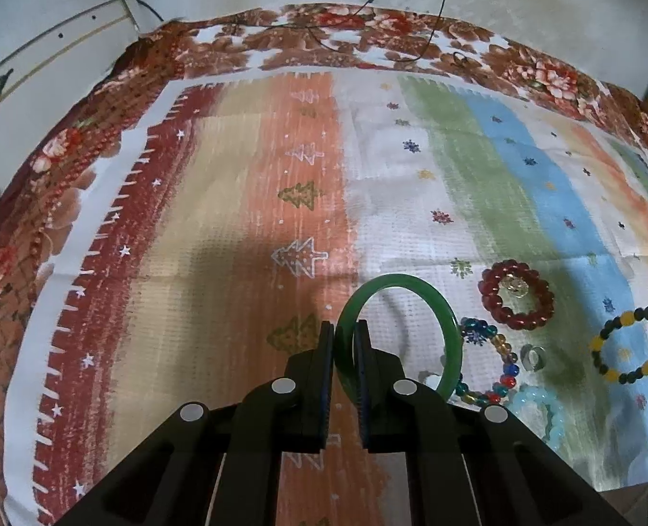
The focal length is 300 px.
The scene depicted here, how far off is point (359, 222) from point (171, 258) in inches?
6.45

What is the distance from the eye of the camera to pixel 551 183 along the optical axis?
30.7 cm

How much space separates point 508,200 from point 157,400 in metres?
0.379

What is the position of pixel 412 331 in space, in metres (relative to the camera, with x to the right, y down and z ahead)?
(0.062, 0.048, 0.196)

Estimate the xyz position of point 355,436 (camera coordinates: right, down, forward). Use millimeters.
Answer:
(17, 104, 153)

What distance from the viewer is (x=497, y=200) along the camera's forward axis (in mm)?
279

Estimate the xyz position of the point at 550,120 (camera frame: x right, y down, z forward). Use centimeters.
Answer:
(48.7, -31.2, 44.1)

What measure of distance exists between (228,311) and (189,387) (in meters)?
0.062

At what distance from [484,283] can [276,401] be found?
0.207 meters

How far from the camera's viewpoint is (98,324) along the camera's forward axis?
0.185m

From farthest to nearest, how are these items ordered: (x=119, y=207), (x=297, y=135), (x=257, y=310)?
(x=297, y=135), (x=119, y=207), (x=257, y=310)

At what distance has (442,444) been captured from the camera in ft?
0.179

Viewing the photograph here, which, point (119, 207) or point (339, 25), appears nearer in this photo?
point (119, 207)

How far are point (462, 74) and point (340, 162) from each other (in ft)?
1.590

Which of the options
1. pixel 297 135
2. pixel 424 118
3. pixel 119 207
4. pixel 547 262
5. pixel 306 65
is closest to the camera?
pixel 547 262

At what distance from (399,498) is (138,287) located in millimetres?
242

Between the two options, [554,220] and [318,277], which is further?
[554,220]

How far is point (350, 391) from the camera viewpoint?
0.106 metres

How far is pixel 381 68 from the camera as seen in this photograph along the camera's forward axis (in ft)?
1.541

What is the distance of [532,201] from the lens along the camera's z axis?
282 mm

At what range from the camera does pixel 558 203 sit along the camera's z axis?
284 millimetres

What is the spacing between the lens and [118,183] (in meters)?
0.282
